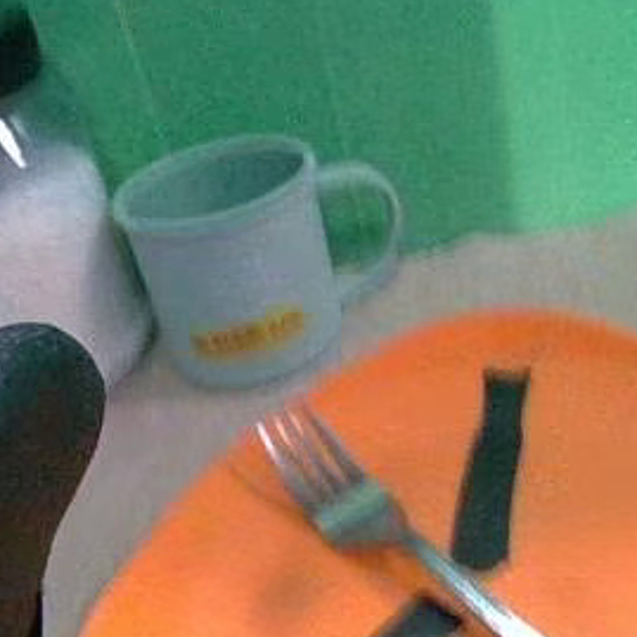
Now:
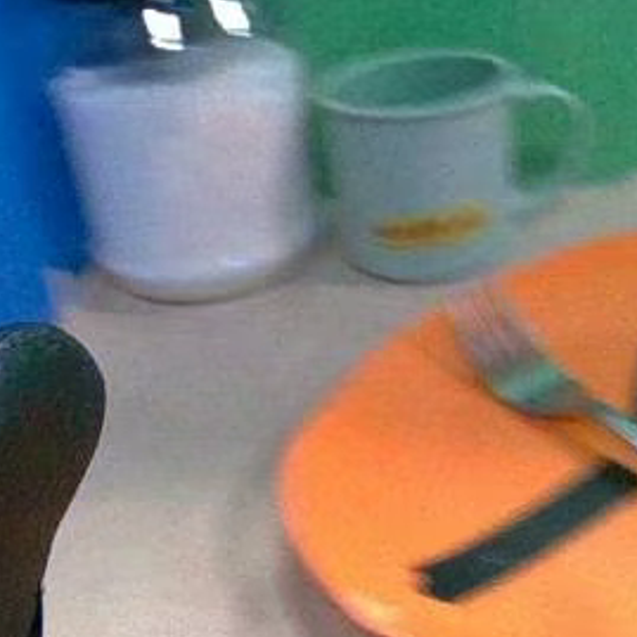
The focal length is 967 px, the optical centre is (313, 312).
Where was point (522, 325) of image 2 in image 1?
[341, 439]
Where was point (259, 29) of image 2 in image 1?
[47, 147]
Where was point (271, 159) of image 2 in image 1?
[72, 283]
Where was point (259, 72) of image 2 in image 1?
[53, 191]
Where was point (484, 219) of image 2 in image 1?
[310, 313]
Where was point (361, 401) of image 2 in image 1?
[169, 554]
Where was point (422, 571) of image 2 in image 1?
out of view
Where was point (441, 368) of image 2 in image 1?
[257, 500]
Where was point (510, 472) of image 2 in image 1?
[324, 622]
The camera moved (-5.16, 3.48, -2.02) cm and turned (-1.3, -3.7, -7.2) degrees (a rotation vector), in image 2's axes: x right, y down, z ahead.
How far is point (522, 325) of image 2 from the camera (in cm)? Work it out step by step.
In image 1: (341, 439)
Lens distortion: small
Without the rotation = (341, 439) rotated by (1.3, 3.7, 7.2) degrees = (389, 424)
Parallax in x = 389 - 522 = -133 px
Pixels from centre = 389 - 313 = 76 px
Depth = (focal length * move right - pixels from centre * move ahead) / parallax = (967 * (-5.16) - 76 * (-2.02)) / (-133) = (-4989.72 - (-153.52)) / (-133) = -4836.2 / (-133) = 36.4 cm
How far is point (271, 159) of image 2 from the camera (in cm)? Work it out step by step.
In image 1: (72, 283)
Lens distortion: small
Without the rotation = (72, 283) rotated by (1.3, 3.7, 7.2) degrees = (144, 236)
Parallax in x = 144 - 271 = -127 px
Pixels from centre = 144 - 313 = -169 px
Depth = (focal length * move right - pixels from centre * move ahead) / parallax = (967 * (-5.16) - (-169) * (-2.02)) / (-127) = (-4989.72 - 341.38) / (-127) = -5331.1 / (-127) = 42.0 cm
